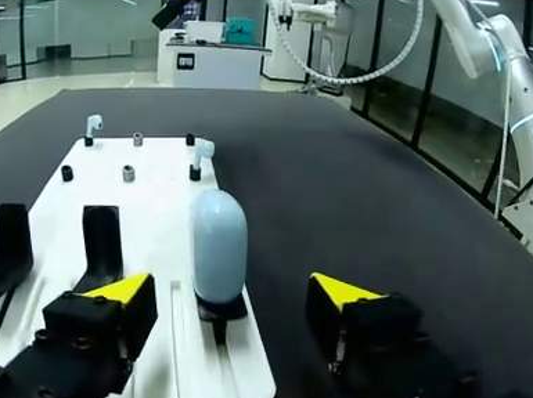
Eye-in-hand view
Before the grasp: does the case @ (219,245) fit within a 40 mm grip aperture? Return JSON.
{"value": true}
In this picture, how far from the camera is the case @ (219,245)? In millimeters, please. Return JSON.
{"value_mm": 105}
